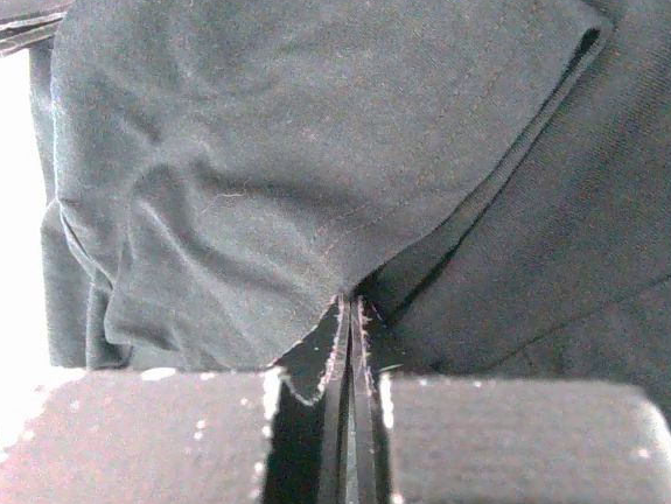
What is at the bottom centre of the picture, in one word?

gripper

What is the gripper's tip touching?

dark grey fabric

At what distance from the camera does the black cloth at <266, 139> appear? Measure in centimeters.

The camera is 14.7 centimetres from the black cloth at <266, 139>.

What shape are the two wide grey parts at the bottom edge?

roughly rectangular, with rounded corners

Find the distance between the spot at pixel <605, 183> and the camera. Measure in centimeters.

Approximately 10.6 centimetres.

Does the spot at pixel <486, 139> fall at a range of less than 7 centimetres from the camera? Return a boolean.

False

